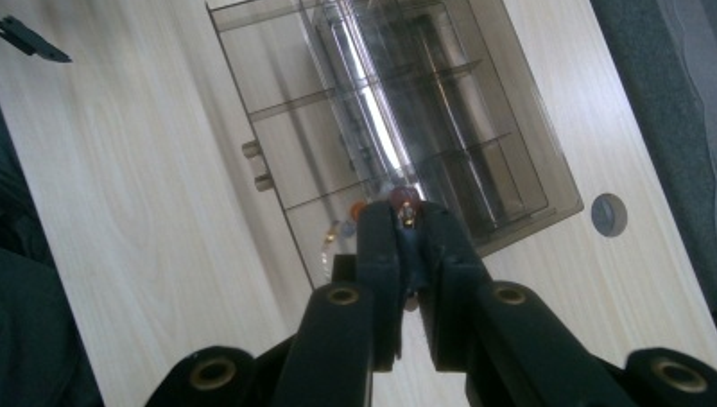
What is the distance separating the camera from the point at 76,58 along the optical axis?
33.0cm

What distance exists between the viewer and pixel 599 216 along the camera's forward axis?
42.0 cm

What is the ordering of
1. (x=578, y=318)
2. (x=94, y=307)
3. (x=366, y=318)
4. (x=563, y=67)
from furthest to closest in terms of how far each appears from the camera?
(x=563, y=67) → (x=578, y=318) → (x=94, y=307) → (x=366, y=318)

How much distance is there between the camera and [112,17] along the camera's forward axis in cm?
33.9

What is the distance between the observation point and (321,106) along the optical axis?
14.51 inches

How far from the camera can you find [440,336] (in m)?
0.080

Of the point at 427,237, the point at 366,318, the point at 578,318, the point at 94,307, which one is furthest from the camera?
the point at 578,318

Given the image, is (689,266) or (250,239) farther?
(689,266)

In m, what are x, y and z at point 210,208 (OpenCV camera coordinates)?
(-0.128, 0.005, 0.339)

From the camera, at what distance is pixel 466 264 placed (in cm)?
7.8

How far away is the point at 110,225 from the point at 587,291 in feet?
1.508

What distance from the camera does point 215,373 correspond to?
0.058 m

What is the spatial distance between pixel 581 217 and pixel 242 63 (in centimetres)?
37.9

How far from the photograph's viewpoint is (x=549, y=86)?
421mm

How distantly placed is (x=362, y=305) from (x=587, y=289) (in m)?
0.420

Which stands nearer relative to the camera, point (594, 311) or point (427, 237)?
point (427, 237)

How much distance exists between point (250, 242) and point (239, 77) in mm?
150

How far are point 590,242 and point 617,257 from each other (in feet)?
0.122

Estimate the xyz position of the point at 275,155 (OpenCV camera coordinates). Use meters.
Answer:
(-0.075, -0.044, 0.355)

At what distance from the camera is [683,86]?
120.1cm

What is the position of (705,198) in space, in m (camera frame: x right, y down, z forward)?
(1.080, -0.017, 1.187)

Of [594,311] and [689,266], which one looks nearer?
[594,311]

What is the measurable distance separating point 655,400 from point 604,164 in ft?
1.469
